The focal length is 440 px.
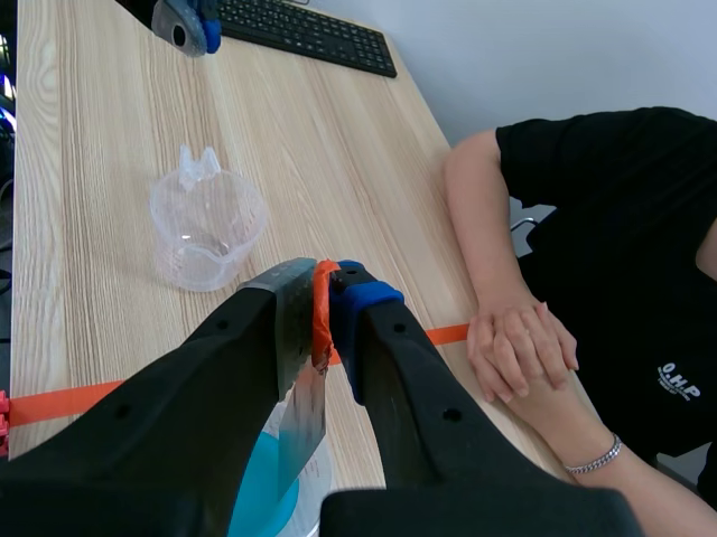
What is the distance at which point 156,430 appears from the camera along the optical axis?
0.201ft

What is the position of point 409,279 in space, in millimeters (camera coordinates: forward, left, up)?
(543, -54, -16)

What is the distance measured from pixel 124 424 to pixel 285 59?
71.3 cm

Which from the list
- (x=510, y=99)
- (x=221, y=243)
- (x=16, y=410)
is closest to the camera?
(x=16, y=410)

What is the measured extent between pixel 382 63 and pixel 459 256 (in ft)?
1.343

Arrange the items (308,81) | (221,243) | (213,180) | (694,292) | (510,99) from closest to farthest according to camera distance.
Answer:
(213,180)
(221,243)
(694,292)
(308,81)
(510,99)

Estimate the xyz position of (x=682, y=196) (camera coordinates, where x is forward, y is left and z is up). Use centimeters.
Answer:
(51.6, -37.9, 8.3)

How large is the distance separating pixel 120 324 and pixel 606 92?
821 millimetres

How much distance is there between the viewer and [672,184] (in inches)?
20.59

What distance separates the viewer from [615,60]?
72.6cm

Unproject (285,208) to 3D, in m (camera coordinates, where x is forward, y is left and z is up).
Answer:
(0.517, 0.094, 0.067)

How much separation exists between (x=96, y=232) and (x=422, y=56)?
706mm

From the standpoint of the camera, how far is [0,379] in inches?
12.76

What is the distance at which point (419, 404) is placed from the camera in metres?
0.068

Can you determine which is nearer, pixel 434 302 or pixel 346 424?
pixel 346 424

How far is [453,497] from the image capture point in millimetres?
44

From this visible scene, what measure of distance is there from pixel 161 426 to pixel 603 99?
0.896m

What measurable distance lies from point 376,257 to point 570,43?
54.3 centimetres

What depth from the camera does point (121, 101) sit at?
0.496m

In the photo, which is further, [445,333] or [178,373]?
[445,333]

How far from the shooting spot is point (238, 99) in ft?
1.919

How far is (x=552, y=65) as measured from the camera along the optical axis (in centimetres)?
77.5

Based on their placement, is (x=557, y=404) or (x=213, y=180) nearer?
(x=213, y=180)
